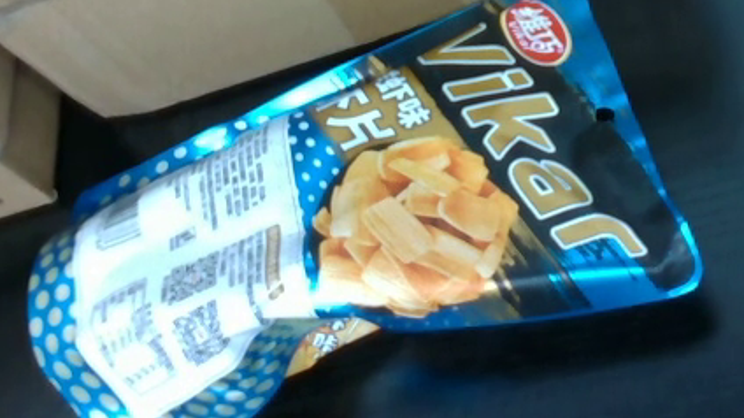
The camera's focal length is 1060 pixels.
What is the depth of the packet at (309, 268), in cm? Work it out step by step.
Actual span: about 22.8 cm
Edge pixels: (53, 383), (636, 123)
Span in pixels = sqrt((636 - 53)^2 + (383 - 123)^2) = 638 px
Distance from the camera = focal length * actual span / span in pixels = 1060 * 22.8 / 638 = 37.9 cm
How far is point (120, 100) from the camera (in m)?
0.476
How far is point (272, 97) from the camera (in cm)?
47.5
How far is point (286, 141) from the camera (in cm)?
41.0
